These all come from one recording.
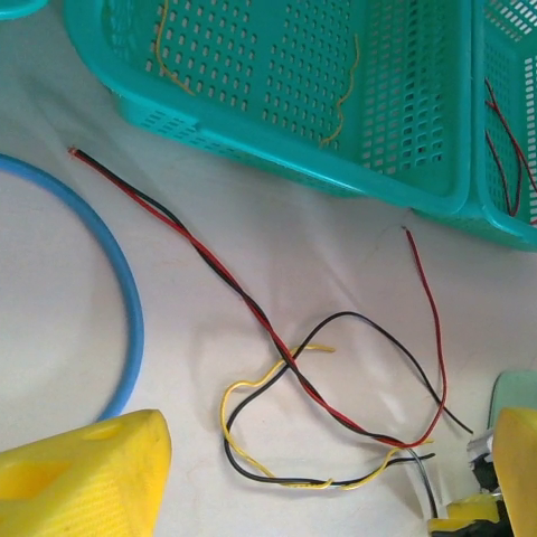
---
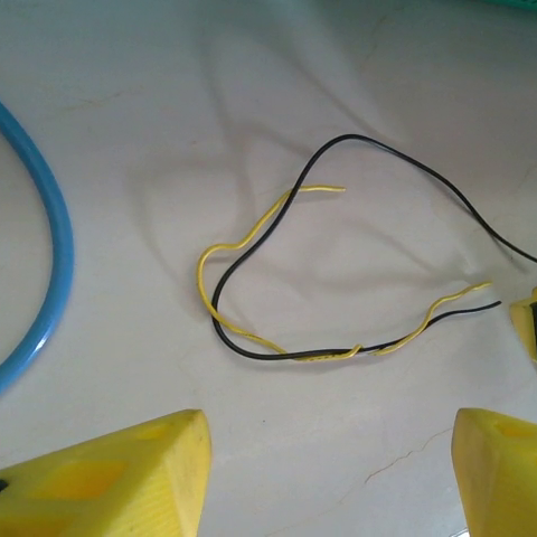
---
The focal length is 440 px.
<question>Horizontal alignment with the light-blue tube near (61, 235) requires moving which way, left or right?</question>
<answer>Looks like left.</answer>
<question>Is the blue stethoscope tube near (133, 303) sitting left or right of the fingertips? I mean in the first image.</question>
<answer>Left!</answer>
